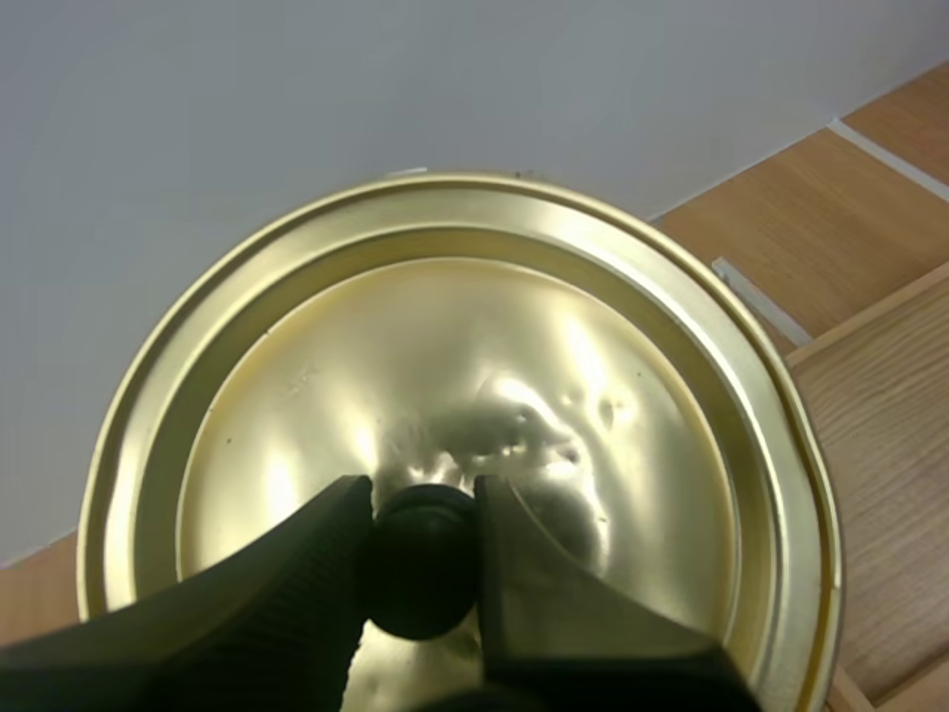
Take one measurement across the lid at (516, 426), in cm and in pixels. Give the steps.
True span ≈ 16.1 cm
Opposite edges: (128, 373), (823, 468)
Apparent span = sqrt((823 - 128)^2 + (468 - 373)^2) = 701 px
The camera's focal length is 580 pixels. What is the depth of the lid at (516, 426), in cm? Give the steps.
Distance = focal length * true span / apparent span = 580 * 16.1 / 701 = 13.3 cm
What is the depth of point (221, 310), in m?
0.141
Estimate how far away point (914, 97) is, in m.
0.458
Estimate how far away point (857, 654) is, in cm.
26.6
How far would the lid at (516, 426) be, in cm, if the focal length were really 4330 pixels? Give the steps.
Distance = focal length * true span / apparent span = 4330 * 16.1 / 701 = 99.4 cm
